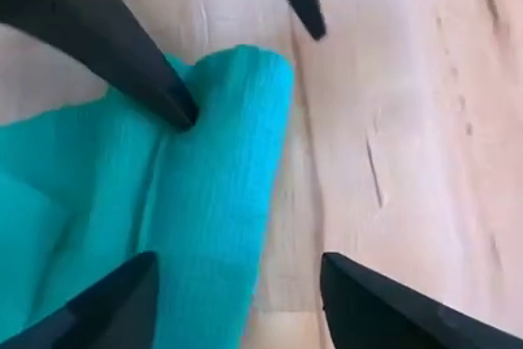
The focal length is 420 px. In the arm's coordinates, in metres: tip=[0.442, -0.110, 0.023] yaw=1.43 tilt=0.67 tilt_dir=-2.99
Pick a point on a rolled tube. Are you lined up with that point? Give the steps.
Rolled tube: pixel (227, 209)
Spot straight below the gripper: (252, 275)
Offset right in the picture: about -0.006 m
Offset up in the picture: about 0.019 m
Picture right, in the arm's axes = (cos(yaw), sin(yaw)) = (cos(1.43), sin(1.43)) = (0.140, 0.990)
Picture up, in the arm's axes = (-sin(yaw), cos(yaw)) = (-0.990, 0.140)
Move = offset right * picture right + offset up * picture up = -0.006 * (0.140, 0.990) + 0.019 * (-0.990, 0.140) = (-0.020, -0.003) m
New position = tip + move = (0.442, -0.110) + (-0.020, -0.003) = (0.422, -0.113) m
Distance to move = sqrt((-0.020)^2 + (-0.003)^2) = 0.02022 m
Lined up (within 0.02 m)? 0.02022 >= 0.02, so no
